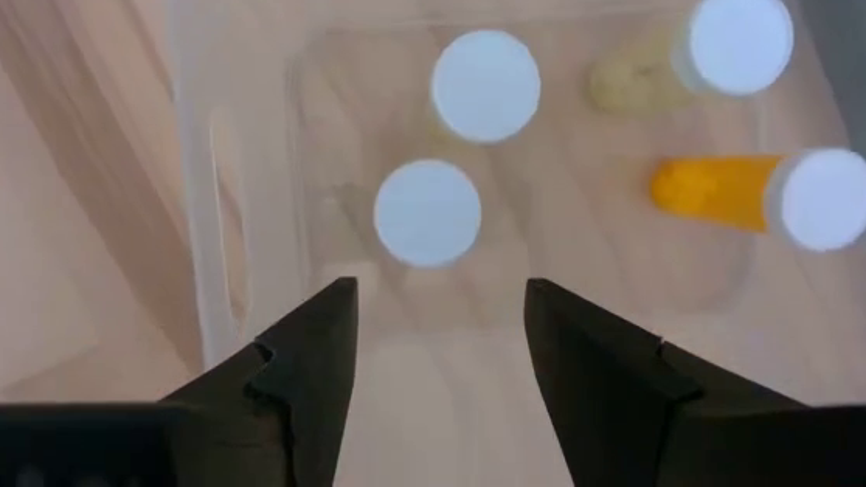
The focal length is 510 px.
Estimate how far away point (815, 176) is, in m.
0.117
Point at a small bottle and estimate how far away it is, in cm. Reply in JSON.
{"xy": [719, 53], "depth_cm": 11.7}
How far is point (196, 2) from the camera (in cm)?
18.4
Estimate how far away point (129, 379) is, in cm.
19.6
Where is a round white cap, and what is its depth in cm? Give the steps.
Pixel: (823, 194)
Edges: (822, 149), (822, 250)
Apparent size = 250 - 149 = 101 px
Actual size ≈ 2.4 cm
Distance from the camera = focal length * actual size / apparent size = 510 * 2.4 / 101 = 12.1 cm
